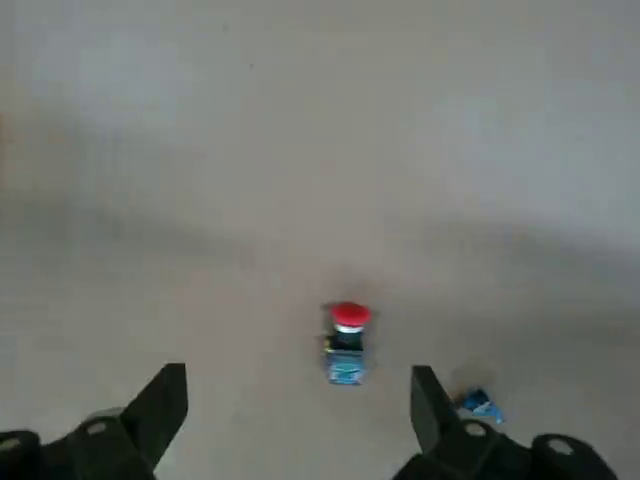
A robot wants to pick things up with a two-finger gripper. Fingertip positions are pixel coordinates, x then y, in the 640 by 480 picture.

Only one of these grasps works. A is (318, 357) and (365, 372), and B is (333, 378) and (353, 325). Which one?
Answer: A

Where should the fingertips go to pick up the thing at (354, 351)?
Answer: [[312, 350], [374, 353]]

